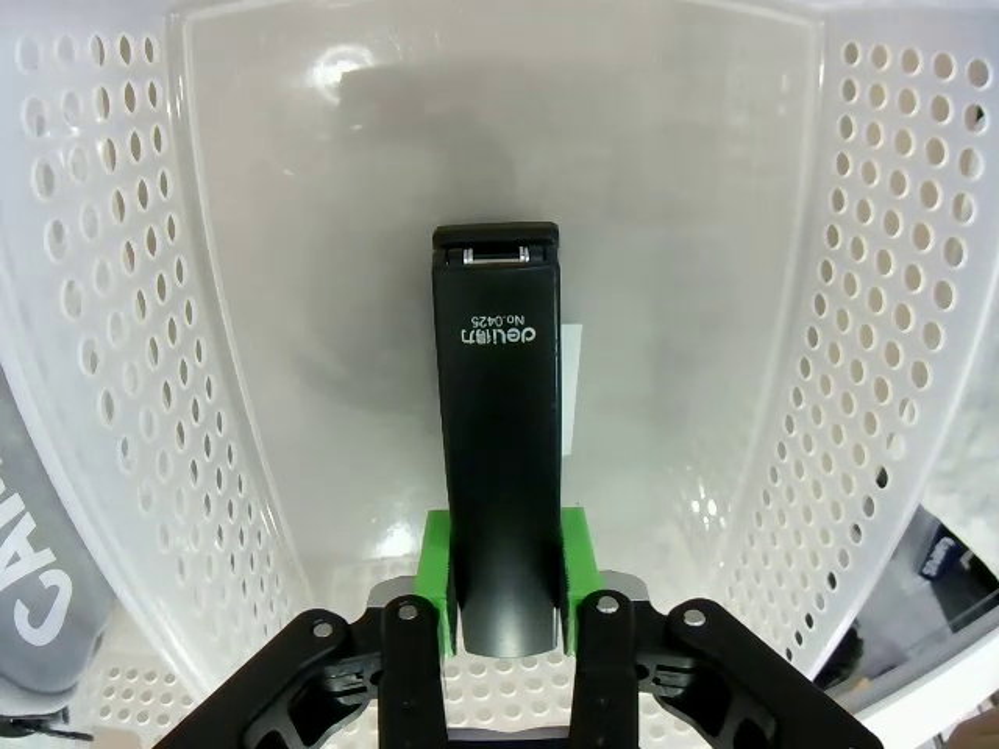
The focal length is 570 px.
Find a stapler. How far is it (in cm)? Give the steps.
Position in the image: (501, 451)
Edges: (443, 441), (561, 438)
Size in the image = √((561 - 443)² + (441 - 438)²) = 118 px
Physical size ≈ 2.8 cm
Distance from the camera = focal length · physical size / size in the image = 570 · 2.8 / 118 = 13.5 cm
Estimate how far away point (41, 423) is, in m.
0.081
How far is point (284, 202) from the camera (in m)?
0.137
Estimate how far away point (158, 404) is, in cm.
11.9
